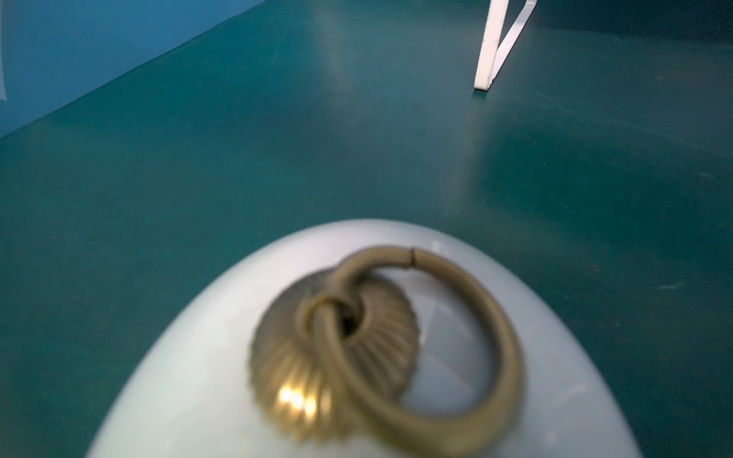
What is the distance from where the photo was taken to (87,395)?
12.4cm

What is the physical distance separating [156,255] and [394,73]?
26.8 cm

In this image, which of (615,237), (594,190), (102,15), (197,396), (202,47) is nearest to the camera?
(197,396)

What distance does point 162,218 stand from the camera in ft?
0.625

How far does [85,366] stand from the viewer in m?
0.132

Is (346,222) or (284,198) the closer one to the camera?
(346,222)

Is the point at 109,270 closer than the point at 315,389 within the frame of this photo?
No

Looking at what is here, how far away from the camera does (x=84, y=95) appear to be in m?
0.331

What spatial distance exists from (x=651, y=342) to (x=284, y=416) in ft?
0.508

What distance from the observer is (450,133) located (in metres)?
0.213

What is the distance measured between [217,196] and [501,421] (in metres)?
0.209

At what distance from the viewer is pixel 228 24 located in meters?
0.463

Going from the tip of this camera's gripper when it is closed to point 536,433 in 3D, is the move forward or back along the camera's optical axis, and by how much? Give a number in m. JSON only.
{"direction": "back", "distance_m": 0.032}

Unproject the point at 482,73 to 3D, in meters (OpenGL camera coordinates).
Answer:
(0.105, 0.119, -0.230)

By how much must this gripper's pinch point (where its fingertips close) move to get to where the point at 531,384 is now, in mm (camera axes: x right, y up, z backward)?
(56, -3, 8)

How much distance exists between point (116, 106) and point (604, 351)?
488 mm

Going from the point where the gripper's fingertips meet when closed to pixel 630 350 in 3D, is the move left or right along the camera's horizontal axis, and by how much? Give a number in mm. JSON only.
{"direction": "right", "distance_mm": 115}

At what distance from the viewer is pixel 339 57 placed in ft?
1.069

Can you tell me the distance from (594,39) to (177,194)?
0.443 metres

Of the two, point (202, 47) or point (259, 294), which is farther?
point (202, 47)

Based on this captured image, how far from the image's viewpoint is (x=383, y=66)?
0.299m

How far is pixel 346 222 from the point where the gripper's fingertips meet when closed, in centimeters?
8.7

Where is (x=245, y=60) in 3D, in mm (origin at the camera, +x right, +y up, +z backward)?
(-166, 200, -354)

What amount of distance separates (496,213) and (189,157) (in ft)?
0.844

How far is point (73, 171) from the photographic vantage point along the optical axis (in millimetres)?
239

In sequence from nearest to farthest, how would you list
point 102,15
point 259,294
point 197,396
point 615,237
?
point 197,396, point 259,294, point 615,237, point 102,15

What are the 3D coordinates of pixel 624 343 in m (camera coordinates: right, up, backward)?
(0.114, -0.053, -0.113)
